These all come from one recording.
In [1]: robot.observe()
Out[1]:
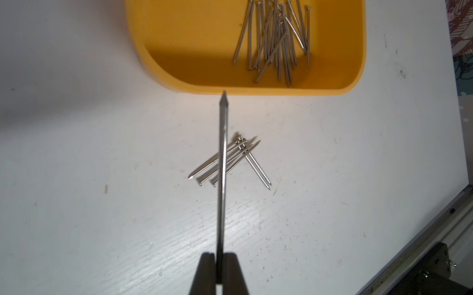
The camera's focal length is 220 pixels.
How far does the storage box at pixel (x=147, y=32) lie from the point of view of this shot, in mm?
199
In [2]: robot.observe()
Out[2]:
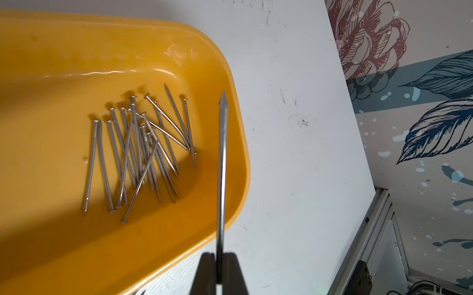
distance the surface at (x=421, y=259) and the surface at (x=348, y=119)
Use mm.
486
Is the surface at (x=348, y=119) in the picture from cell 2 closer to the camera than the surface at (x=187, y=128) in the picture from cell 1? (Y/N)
N.
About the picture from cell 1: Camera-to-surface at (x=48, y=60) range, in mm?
168
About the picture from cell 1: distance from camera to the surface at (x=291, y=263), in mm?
298
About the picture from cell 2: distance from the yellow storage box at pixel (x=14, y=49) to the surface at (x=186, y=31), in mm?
110
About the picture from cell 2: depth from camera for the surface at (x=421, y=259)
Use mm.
673
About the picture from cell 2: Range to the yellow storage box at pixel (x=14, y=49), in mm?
124
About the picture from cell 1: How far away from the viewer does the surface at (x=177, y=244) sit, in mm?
226
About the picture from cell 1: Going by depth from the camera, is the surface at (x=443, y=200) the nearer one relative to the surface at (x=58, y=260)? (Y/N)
N.
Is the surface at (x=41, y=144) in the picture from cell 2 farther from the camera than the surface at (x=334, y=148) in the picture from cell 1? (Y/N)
N.
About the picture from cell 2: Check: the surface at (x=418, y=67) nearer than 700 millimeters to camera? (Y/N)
Y.
